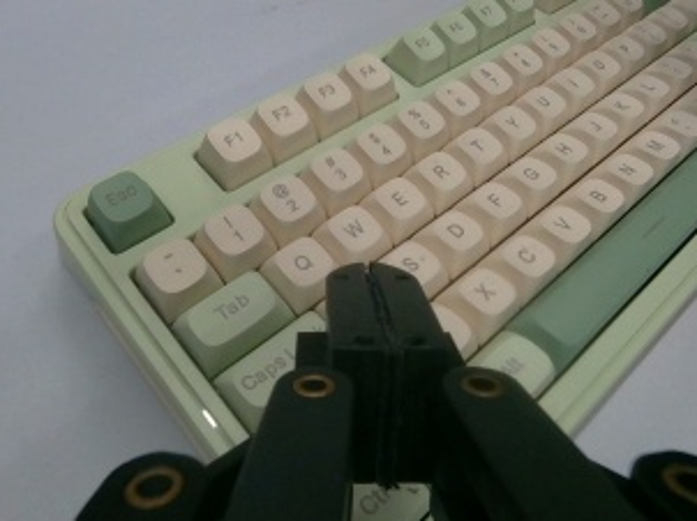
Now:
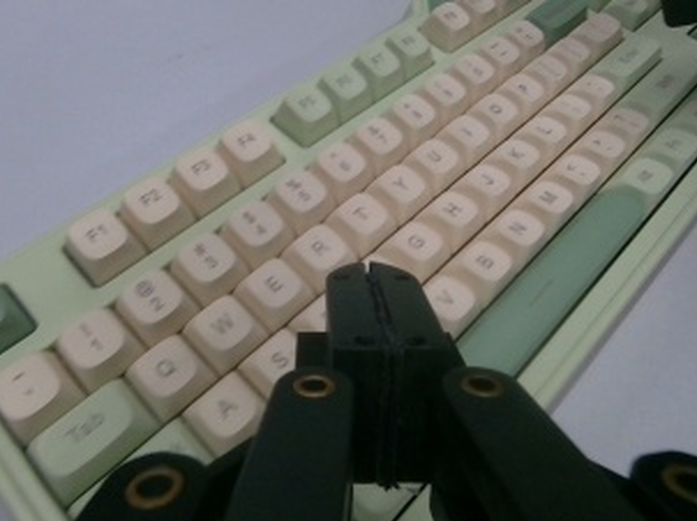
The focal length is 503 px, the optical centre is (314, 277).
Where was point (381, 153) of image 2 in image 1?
[494, 94]
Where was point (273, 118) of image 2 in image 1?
[385, 58]
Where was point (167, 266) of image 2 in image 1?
[300, 173]
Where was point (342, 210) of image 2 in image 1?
[460, 141]
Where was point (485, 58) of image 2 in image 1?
[588, 18]
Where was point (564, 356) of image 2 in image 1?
[675, 287]
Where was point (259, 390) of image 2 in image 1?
hidden
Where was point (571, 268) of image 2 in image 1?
[680, 209]
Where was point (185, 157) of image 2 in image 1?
[312, 80]
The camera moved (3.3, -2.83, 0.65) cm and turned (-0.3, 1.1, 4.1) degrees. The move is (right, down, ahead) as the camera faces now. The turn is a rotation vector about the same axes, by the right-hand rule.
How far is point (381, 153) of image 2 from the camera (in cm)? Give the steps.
In image 1: (494, 94)
Lens distortion: small
Corrected for the turn = (494, 94) rotated by (0.3, -1.1, -4.1) degrees = (470, 80)
Parallax in x = 470 - 381 = 89 px
Pixels from centre = 470 - 314 = 156 px
Depth = (focal length * move right - pixels from centre * move ahead) / parallax = (503 * 3.3 - 156 * 0.65) / 89 = (1659.9 - 101.4) / 89 = 1558.5 / 89 = 17.5 cm
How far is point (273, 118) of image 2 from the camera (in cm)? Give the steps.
In image 1: (385, 58)
Lens distortion: small
Corrected for the turn = (385, 58) rotated by (0.3, -1.1, -4.1) degrees = (359, 51)
Parallax in x = 359 - 273 = 86 px
Pixels from centre = 359 - 314 = 45 px
Depth = (focal length * move right - pixels from centre * move ahead) / parallax = (503 * 3.3 - 45 * 0.65) / 86 = (1659.9 - 29.25) / 86 = 1630.65 / 86 = 19.0 cm
